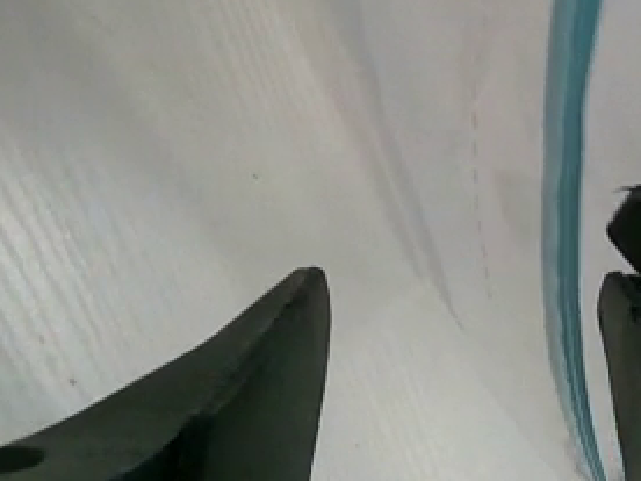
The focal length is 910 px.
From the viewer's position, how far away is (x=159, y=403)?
0.094 meters

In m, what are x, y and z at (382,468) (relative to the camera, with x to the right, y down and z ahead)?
(0.024, 0.083, 0.341)

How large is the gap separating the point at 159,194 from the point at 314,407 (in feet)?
0.427

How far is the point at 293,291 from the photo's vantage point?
0.131 meters

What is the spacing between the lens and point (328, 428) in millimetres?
320

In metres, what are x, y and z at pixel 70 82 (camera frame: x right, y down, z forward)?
(-0.060, -0.039, 0.233)

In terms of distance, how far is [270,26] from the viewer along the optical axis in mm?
258

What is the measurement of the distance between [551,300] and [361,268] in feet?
0.348

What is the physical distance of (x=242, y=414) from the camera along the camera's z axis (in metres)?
0.094

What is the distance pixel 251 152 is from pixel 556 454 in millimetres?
225

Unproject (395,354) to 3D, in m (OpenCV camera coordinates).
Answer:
(0.028, 0.040, 0.328)

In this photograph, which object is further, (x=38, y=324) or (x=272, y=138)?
(x=272, y=138)

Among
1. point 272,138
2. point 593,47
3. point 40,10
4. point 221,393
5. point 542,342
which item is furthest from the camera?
point 542,342

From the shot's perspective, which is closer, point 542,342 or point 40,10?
point 40,10

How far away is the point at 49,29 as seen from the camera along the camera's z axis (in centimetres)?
22.6

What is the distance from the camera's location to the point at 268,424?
0.105 metres

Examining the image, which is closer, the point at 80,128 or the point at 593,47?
the point at 80,128

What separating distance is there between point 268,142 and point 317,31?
36 millimetres

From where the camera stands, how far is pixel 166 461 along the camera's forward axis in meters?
0.078

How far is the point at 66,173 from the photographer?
0.786 feet

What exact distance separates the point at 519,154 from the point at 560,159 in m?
0.025

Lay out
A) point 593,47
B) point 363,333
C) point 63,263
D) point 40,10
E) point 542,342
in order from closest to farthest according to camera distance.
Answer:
1. point 40,10
2. point 63,263
3. point 363,333
4. point 593,47
5. point 542,342

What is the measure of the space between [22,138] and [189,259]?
5.8 centimetres
